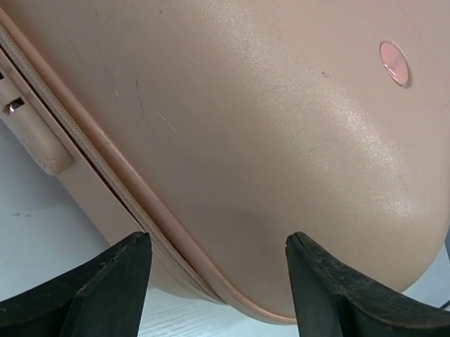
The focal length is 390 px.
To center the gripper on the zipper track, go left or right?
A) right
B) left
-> B
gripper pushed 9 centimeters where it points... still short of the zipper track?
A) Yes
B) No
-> B
